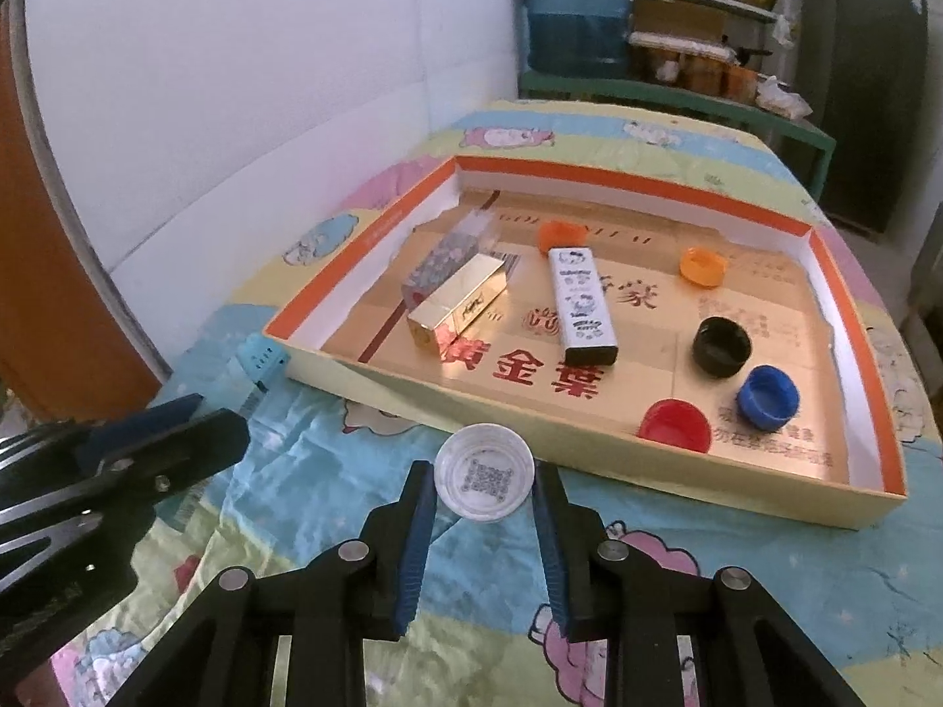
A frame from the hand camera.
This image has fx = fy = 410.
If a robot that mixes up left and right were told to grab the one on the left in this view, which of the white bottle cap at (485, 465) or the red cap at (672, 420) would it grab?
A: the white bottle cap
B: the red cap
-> B: the red cap
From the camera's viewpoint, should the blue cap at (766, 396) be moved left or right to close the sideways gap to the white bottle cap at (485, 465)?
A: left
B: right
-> A: left
